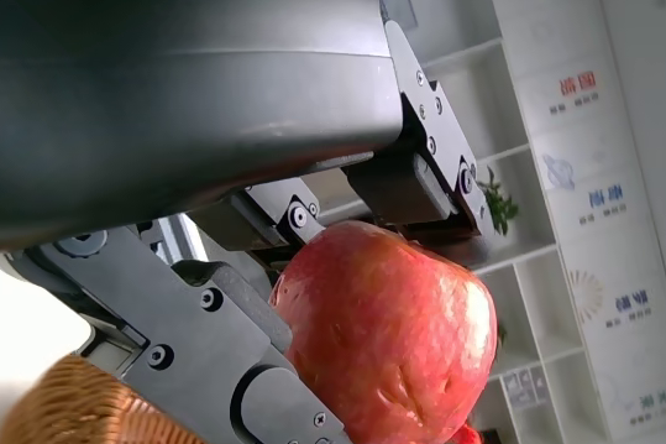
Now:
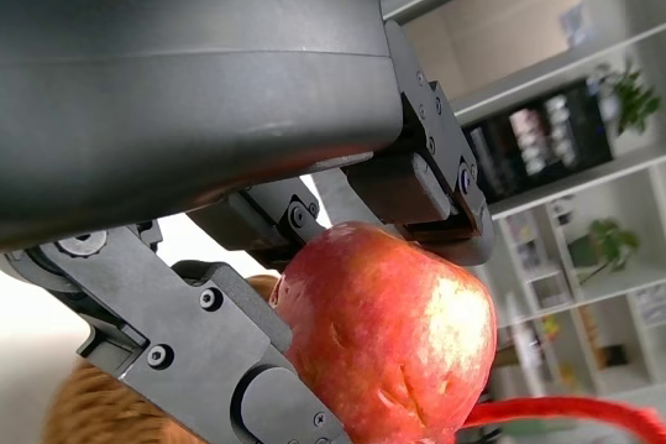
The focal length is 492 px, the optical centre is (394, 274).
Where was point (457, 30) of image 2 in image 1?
hidden
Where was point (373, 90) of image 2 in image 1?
moved
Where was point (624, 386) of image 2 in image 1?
out of view
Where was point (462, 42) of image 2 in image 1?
hidden
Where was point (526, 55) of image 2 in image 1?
hidden
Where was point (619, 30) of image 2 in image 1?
[484, 147]
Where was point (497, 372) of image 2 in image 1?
out of view
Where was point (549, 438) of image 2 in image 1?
out of view
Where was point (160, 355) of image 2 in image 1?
on the gripper
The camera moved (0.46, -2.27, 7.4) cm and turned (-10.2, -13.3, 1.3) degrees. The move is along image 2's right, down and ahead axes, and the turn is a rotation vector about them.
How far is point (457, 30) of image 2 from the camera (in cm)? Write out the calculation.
In image 1: hidden, so can't triangulate
Estimated depth ≈ 290.3 cm
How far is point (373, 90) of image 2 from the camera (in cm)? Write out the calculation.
In image 1: it moved, so can't triangulate
Estimated depth ≈ 8.8 cm
